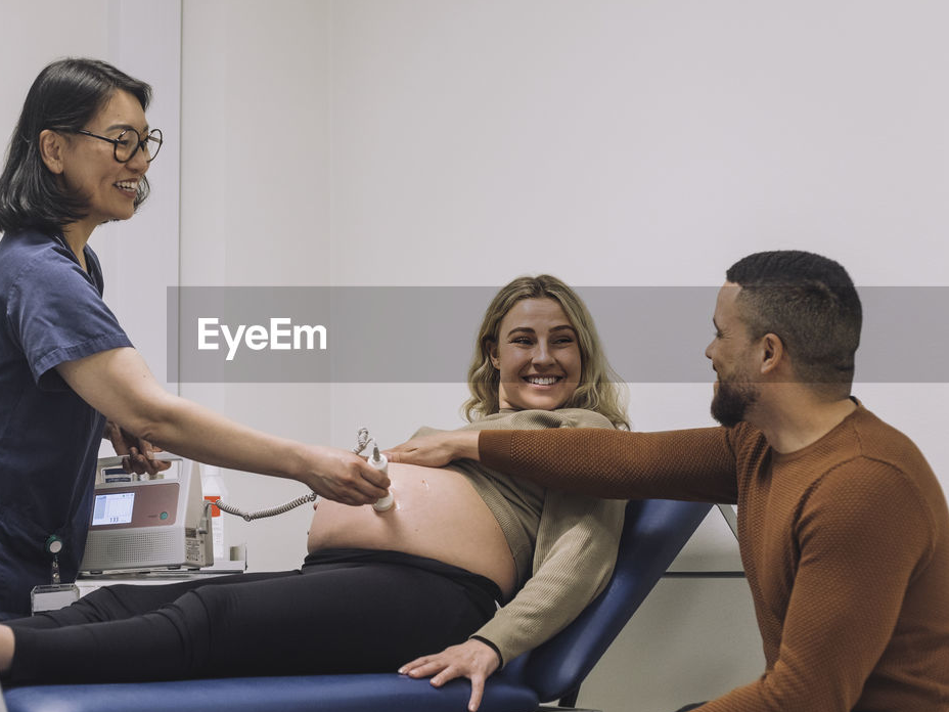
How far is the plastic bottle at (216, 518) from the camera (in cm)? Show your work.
Edges: (210, 465), (219, 563)
Actual size ≈ 23.4 cm
Apparent size = √((219 - 210)² + (563 - 465)²) = 98 px
Focal length ≈ 1190 px
Distance = focal length · actual size / apparent size = 1190 · 23.4 / 98 = 284.1 cm
